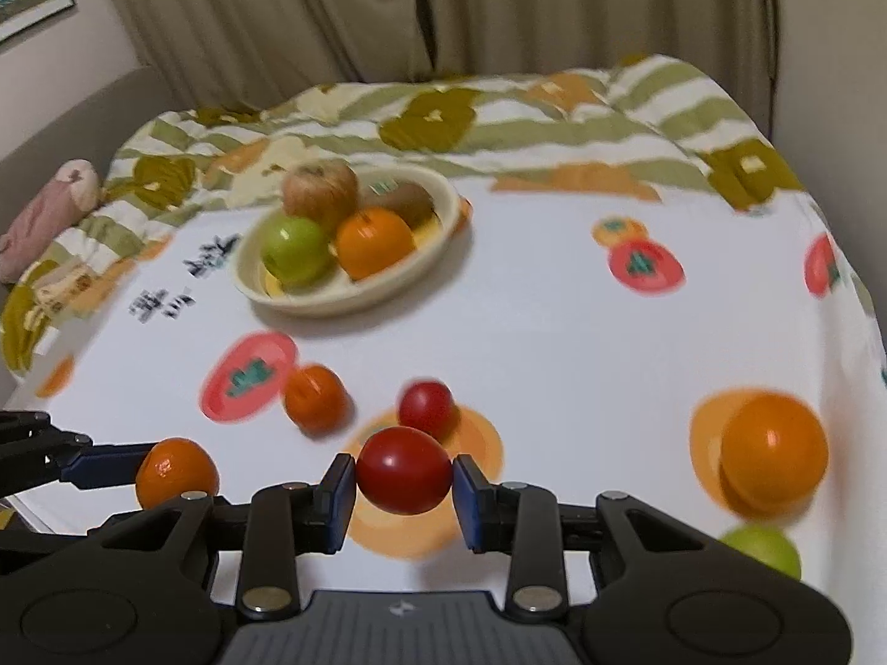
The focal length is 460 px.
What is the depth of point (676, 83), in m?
0.756
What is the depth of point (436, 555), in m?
0.211
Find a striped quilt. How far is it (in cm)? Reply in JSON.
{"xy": [651, 130], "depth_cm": 69.1}
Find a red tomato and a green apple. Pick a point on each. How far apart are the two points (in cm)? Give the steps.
Red tomato: at (404, 473), depth ≈ 13.9 cm
Green apple: at (298, 256), depth ≈ 34.1 cm
Offset across the image ≈ 13.8 cm
Depth offset = 34.1 - 13.9 = 20.2 cm
Straight-line distance = sqrt(offset across the image^2 + depth offset^2) = sqrt(13.8^2 + 20.2^2) = 24.5 cm
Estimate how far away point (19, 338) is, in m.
0.844
